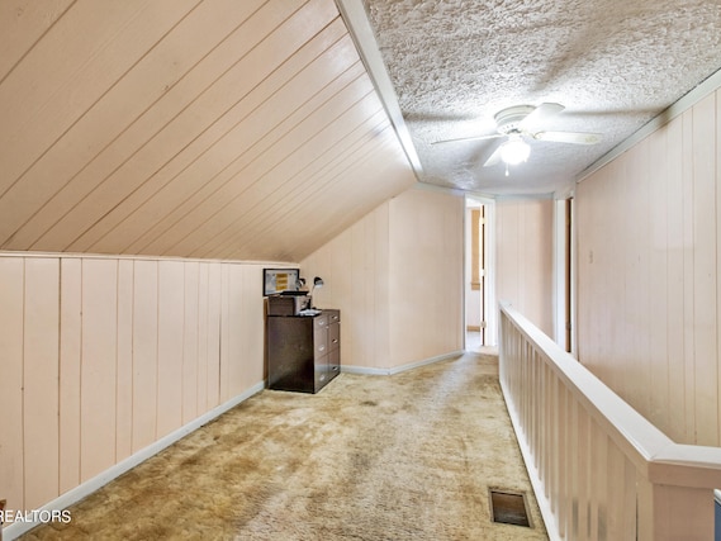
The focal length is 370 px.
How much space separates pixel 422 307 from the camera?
448cm

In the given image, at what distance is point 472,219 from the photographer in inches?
271

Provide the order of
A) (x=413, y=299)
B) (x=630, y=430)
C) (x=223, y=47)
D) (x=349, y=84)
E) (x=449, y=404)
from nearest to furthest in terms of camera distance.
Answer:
(x=630, y=430), (x=223, y=47), (x=349, y=84), (x=449, y=404), (x=413, y=299)

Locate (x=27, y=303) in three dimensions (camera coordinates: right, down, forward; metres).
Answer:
(-1.49, 0.15, 1.67)

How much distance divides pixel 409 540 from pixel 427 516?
0.63 feet

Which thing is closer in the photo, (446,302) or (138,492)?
(138,492)

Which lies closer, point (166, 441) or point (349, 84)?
point (349, 84)

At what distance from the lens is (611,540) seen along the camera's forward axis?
1029 millimetres

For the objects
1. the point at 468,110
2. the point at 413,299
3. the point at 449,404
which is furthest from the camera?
the point at 413,299

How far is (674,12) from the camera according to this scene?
1453 millimetres

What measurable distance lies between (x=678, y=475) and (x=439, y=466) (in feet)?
5.62

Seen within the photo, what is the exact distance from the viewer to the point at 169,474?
215 cm

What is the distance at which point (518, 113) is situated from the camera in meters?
2.30

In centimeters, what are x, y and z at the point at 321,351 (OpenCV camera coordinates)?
(-38, 80, 366)

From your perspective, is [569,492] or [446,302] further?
[446,302]

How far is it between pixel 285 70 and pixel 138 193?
842 millimetres

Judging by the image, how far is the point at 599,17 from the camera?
1.47m

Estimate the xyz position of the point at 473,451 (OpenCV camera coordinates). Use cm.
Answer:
(74, 119, 243)

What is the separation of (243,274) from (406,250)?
72.7 inches

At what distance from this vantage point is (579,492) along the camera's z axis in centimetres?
129

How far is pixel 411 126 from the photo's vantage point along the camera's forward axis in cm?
263

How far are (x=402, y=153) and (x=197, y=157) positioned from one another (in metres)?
1.83

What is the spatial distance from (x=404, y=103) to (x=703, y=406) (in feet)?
7.87
